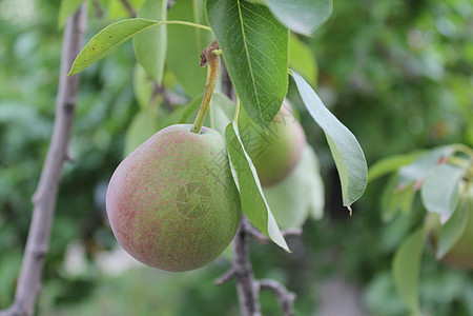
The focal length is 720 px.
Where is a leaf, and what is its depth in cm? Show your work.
Location: (337, 144)
Opposite edges: (294, 72), (362, 194)
Size in pixels = √((362 − 294)² + (194 − 72)²) = 140 px
Physical size ≈ 6.1 cm
Depth = focal length × physical size ÷ size in pixels = 720 × 6.1 ÷ 140 = 31.4 cm
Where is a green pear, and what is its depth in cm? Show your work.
Location: (175, 199)
Opposite edges: (158, 268), (190, 125)
Size in pixels = √((190 − 158)² + (268 − 125)²) = 147 px
Physical size ≈ 6.7 cm
Depth = focal length × physical size ÷ size in pixels = 720 × 6.7 ÷ 147 = 32.8 cm
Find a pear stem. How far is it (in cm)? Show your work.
Location: (210, 83)
Opposite edges: (198, 133), (216, 41)
Size in pixels = √((216 − 198)² + (133 − 41)²) = 94 px
Physical size ≈ 4.6 cm
Depth = focal length × physical size ÷ size in pixels = 720 × 4.6 ÷ 94 = 35.2 cm
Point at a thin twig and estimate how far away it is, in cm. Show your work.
Location: (266, 239)
Opposite edges: (248, 233), (302, 232)
Size in pixels = √((302 − 248)² + (233 − 232)²) = 54 px
Physical size ≈ 3.3 cm
Depth = focal length × physical size ÷ size in pixels = 720 × 3.3 ÷ 54 = 44.0 cm
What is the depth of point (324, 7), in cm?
29.0
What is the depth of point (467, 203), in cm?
51.3
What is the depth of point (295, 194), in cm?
56.3
